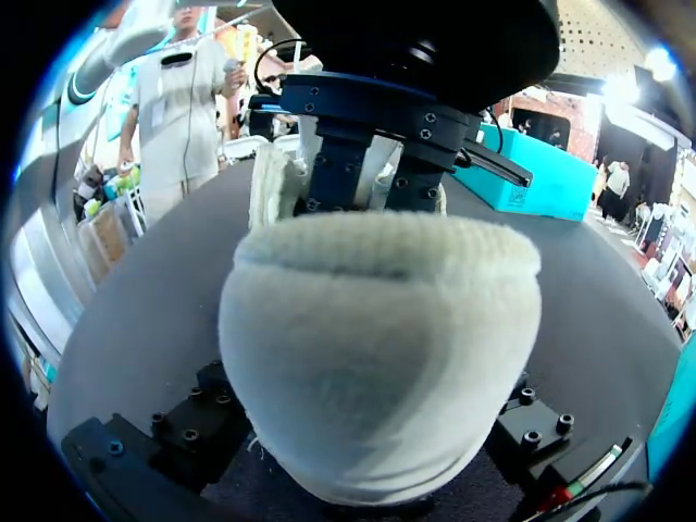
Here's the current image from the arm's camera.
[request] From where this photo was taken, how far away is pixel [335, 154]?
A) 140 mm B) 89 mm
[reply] B)
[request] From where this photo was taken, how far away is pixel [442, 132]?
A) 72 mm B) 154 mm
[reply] A)
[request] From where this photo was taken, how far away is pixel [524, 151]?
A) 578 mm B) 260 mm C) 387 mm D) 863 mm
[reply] B)
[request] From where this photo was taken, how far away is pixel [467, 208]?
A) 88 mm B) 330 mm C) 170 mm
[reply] B)
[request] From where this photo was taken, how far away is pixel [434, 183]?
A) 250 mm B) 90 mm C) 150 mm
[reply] B)
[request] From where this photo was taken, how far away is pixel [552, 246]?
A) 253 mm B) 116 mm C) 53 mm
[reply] A)
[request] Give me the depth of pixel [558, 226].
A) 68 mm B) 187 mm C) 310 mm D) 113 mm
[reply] C)
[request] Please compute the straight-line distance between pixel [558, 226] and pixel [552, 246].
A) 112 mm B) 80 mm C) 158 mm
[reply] A)
